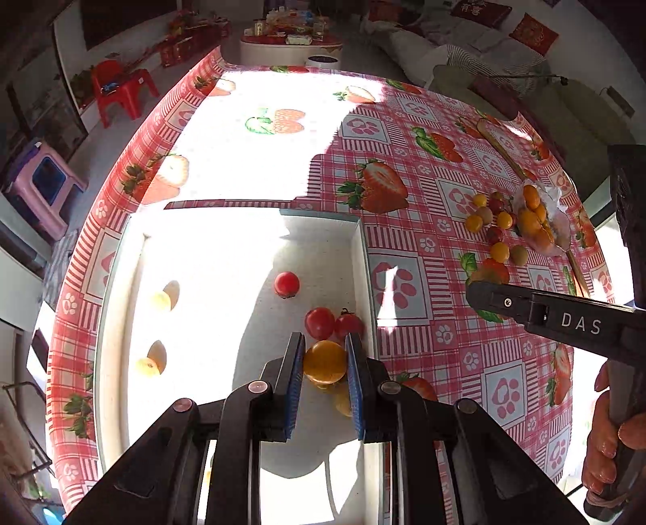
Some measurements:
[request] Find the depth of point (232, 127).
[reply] 28.1 cm
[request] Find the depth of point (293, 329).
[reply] 18.6 cm
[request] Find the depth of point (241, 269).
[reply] 19.9 cm
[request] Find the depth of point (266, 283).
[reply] 19.7 cm
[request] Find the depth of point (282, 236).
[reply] 21.5 cm
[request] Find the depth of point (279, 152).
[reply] 26.8 cm
